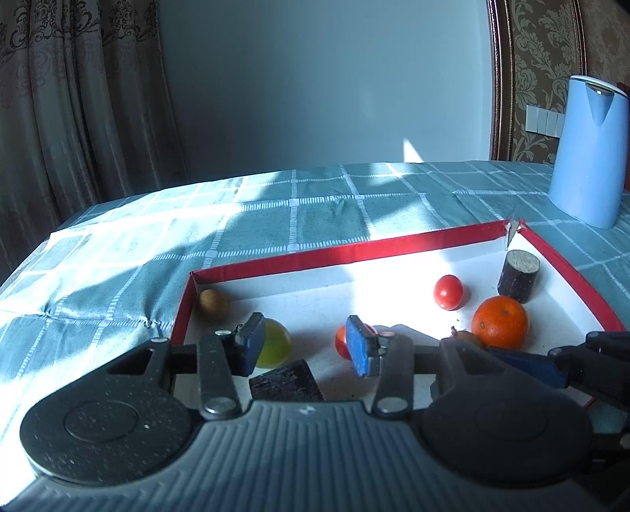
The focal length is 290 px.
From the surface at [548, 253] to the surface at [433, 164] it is 366 millimeters.
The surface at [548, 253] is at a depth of 205 millimeters.
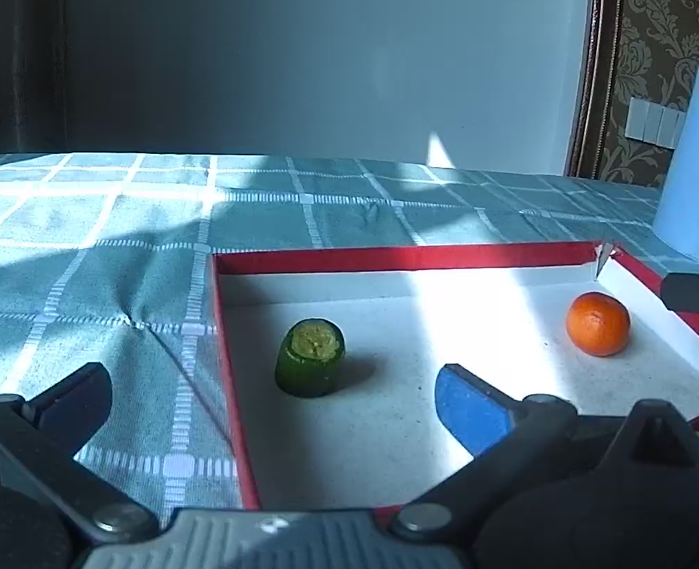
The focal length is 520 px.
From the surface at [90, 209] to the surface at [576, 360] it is 396 millimeters.
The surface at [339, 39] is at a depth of 1034 millimeters.
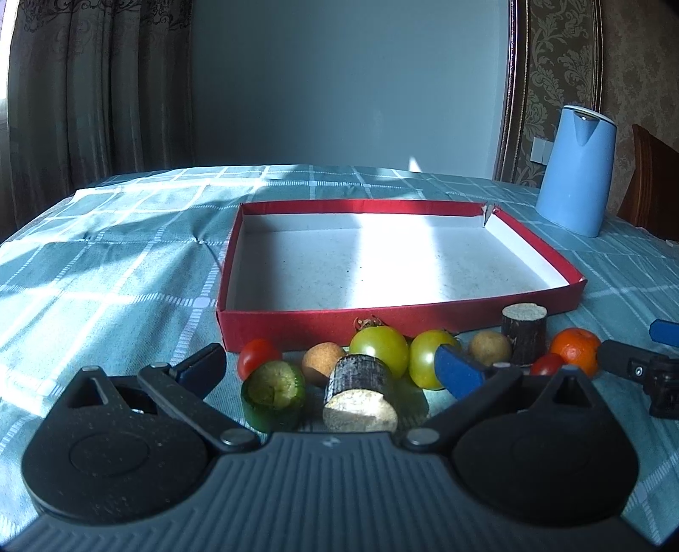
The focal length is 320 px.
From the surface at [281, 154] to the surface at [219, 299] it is 1103 millimeters.
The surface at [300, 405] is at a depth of 136 millimeters.
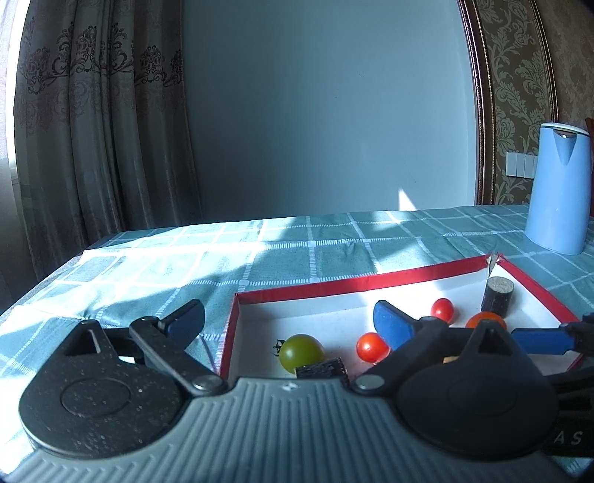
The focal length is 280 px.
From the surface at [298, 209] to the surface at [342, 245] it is 747 millimeters.
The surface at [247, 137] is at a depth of 1119 millimeters.
